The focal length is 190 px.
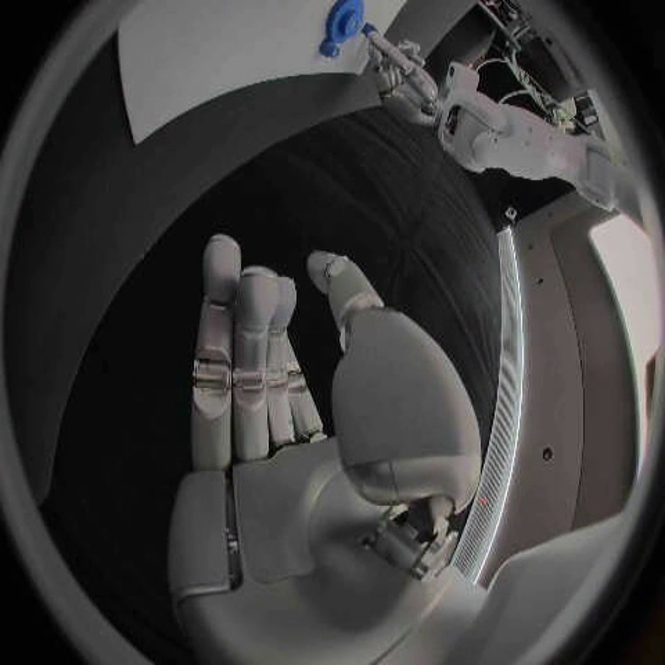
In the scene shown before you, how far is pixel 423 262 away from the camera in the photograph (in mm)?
1060

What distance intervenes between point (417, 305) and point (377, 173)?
0.680 meters

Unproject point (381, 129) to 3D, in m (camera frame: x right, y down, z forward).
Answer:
(0.408, -1.217, 1.053)

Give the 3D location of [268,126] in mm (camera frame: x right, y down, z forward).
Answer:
(-83, -232, 195)

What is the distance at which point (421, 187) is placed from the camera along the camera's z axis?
1171 mm

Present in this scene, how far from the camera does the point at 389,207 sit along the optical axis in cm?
97.0

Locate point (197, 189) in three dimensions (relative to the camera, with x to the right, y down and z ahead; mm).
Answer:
(-161, -142, 173)

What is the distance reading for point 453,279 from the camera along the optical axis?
4.028 feet

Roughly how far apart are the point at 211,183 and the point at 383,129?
4.920ft

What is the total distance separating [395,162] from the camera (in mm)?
1054

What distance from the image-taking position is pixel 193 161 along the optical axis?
138 millimetres

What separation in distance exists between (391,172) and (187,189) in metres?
1.260

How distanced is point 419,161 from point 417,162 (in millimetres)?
42

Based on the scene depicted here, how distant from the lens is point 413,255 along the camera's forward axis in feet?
3.343

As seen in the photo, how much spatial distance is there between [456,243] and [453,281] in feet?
1.175

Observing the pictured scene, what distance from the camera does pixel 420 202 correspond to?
3.694ft

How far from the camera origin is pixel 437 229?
1191mm
